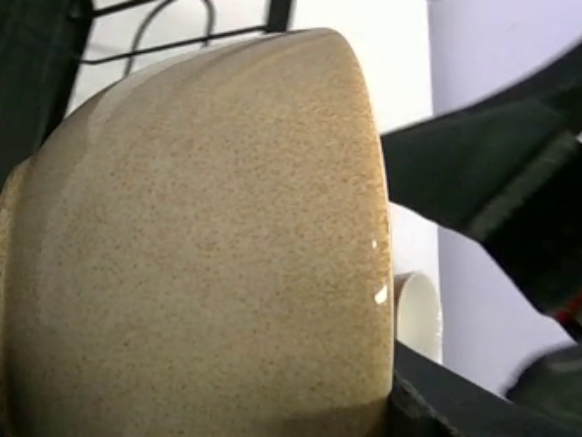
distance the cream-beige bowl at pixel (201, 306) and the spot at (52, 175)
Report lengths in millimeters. Between the cream-beige bowl at pixel (201, 306) and the spot at (52, 175), the distance is 36 millimeters.
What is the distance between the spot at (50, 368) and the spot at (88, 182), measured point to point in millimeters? Between the spot at (50, 368) and the spot at (88, 182), the distance is 30 millimeters.
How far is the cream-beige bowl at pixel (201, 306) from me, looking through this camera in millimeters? The cream-beige bowl at pixel (201, 306) appears at a camera distance of 96 millimeters.
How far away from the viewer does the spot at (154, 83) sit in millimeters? Seen from the camera, the spot at (154, 83) lies at a depth of 115 millimeters.
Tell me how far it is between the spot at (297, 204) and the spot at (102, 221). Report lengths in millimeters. The spot at (297, 204) and the spot at (102, 221) are 30 millimeters apart.
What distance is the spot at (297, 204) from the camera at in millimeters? The spot at (297, 204) lies at roughly 97 millimeters from the camera.
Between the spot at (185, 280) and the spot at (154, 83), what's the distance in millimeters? In the real scene, the spot at (185, 280) and the spot at (154, 83) are separated by 38 millimeters, point to point.
